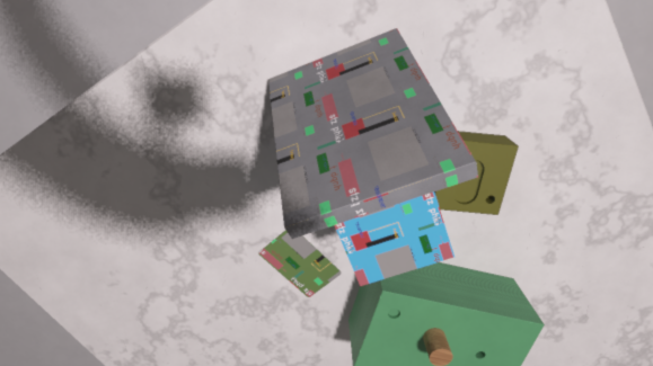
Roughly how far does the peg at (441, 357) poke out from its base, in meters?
0.03
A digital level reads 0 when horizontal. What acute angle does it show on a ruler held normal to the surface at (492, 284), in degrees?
0
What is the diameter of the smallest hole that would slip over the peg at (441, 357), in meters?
0.02
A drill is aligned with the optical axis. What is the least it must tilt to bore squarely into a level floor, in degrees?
24
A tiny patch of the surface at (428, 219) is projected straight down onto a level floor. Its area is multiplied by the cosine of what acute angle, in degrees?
0
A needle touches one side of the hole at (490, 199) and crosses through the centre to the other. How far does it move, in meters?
0.01
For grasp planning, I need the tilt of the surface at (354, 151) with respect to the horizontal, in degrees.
67
